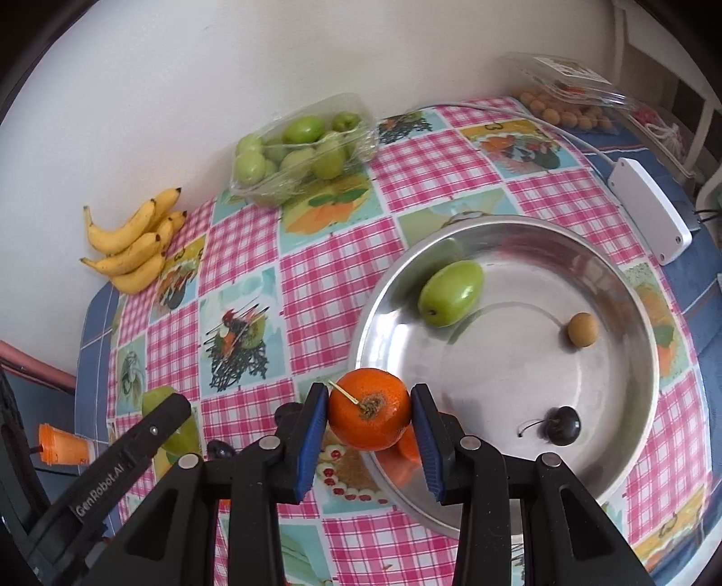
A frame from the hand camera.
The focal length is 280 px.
What gripper opening do I need for the green fruit near (450, 294)? (in centimetres) -> 3 cm.
From where the camera stands, is the metal tray or the dark cherry near (562, 428) closer? -> The dark cherry.
How far into the scene is the green fruit near (450, 294), counting from the camera? (in centimetres) -> 18 cm.
